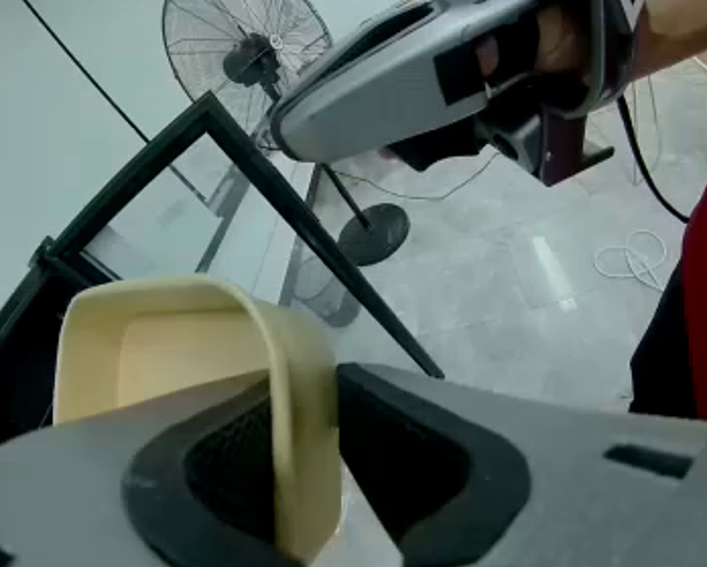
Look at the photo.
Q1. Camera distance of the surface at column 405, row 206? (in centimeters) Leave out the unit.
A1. 173.2

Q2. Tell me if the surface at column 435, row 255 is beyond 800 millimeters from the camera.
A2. Yes.

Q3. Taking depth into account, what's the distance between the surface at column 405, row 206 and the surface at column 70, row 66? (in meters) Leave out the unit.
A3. 1.971

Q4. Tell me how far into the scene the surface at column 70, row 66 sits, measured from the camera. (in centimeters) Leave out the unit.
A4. 85.1

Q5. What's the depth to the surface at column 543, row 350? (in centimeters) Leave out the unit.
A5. 98.7

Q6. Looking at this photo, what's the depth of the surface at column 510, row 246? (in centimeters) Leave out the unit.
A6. 125.6

